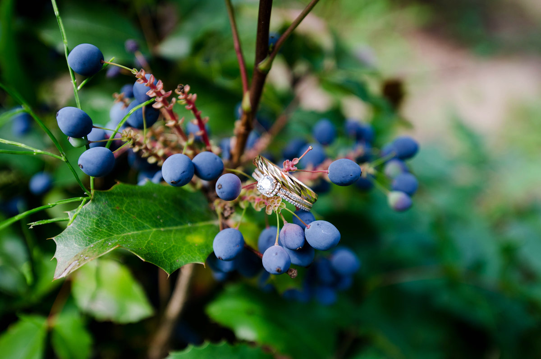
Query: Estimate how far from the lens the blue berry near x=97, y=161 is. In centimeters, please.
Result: From the lens, the blue berry near x=97, y=161 is about 11.1 centimeters away.
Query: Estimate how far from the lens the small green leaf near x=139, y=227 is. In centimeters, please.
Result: From the lens, the small green leaf near x=139, y=227 is about 12.2 centimeters away.
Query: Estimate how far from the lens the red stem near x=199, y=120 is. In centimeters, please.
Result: From the lens, the red stem near x=199, y=120 is about 12.7 centimeters away.
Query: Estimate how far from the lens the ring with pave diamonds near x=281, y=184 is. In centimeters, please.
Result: From the lens, the ring with pave diamonds near x=281, y=184 is about 11.2 centimeters away.
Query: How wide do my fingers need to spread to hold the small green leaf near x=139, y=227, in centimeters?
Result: From the image, the width of the small green leaf near x=139, y=227 is estimated at 2.2 centimeters.
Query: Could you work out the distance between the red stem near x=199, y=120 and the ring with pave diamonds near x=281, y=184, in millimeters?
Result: Going straight from the red stem near x=199, y=120 to the ring with pave diamonds near x=281, y=184 covers 34 millimeters.
